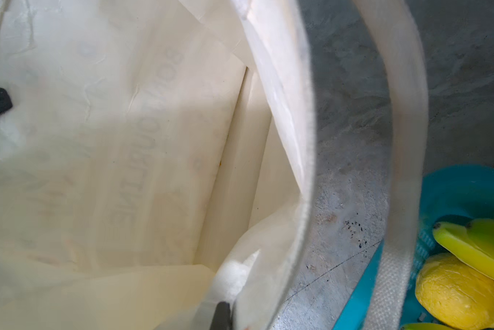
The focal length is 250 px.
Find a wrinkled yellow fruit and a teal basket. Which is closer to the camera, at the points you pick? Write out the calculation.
Wrinkled yellow fruit: at (458, 294), depth ≈ 19.2 cm
Teal basket: at (465, 192), depth ≈ 17.1 cm
Depths: 17.1 < 19.2
Closer: teal basket
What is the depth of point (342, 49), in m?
0.356
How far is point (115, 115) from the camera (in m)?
0.240
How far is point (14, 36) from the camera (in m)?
0.197
